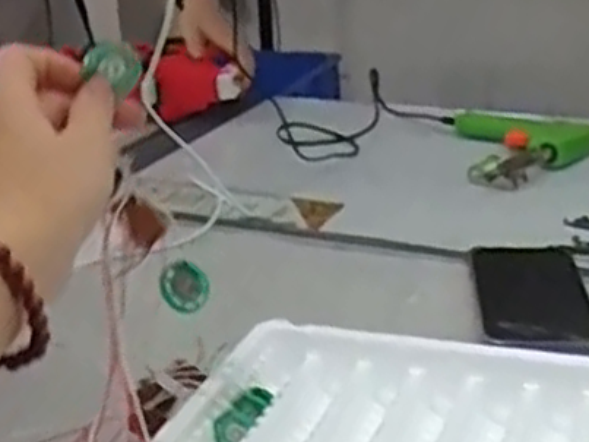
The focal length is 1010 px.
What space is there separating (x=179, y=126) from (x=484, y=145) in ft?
1.182

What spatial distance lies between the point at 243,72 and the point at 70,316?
59.8 cm

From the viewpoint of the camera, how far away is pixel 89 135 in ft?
1.478

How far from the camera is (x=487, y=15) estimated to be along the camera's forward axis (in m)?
2.506

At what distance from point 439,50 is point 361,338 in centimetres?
201.7

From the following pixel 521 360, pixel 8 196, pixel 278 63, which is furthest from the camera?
pixel 278 63

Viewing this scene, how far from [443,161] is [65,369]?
1.570 ft

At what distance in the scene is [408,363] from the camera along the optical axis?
1.982 ft

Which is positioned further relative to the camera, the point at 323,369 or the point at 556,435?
the point at 323,369

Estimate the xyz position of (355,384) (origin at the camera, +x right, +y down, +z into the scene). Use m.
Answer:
(0.036, 0.095, 0.589)

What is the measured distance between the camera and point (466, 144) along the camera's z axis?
1.081 meters

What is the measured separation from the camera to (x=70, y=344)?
0.718 metres

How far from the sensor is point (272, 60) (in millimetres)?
1845

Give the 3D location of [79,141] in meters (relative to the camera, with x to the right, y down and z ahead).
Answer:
(-0.096, -0.035, 0.446)

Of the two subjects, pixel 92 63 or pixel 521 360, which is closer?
pixel 92 63

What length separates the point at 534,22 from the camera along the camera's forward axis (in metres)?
2.482

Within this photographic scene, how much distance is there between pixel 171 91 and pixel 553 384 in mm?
739

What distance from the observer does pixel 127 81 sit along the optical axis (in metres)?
0.485

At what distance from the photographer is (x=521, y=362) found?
0.589 m

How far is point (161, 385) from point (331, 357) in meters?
0.104

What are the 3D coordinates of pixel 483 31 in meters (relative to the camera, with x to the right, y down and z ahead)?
(0.471, -0.474, 2.528)

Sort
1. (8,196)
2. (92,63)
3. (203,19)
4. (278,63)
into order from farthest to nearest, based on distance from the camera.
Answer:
(278,63), (203,19), (92,63), (8,196)
